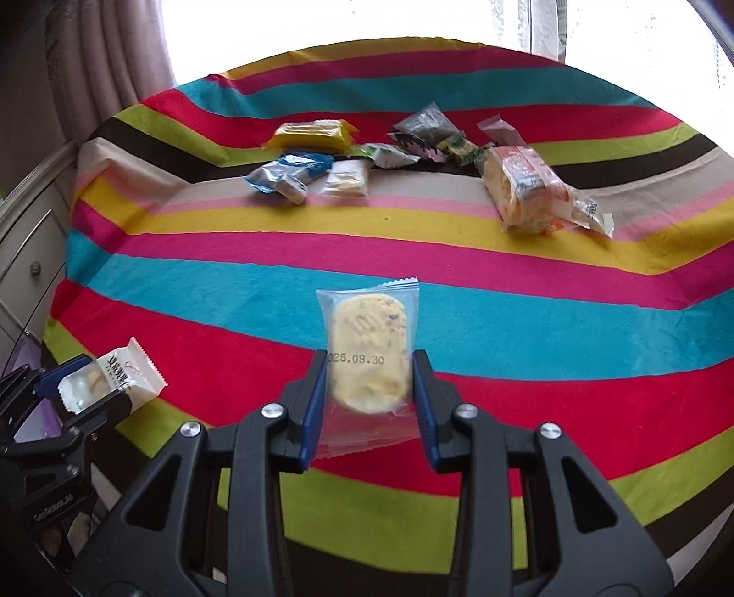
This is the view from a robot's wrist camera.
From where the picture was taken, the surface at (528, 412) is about 5.0 inches away.
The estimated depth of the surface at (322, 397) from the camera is 3.8 inches.
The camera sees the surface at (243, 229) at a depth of 10.3 inches.
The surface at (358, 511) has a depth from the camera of 4.1 inches.
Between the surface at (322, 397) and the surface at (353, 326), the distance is 1.3 inches.
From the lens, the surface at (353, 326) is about 4.6 inches away.
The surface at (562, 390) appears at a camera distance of 5.2 inches.
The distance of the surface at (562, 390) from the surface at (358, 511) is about 5.2 inches.
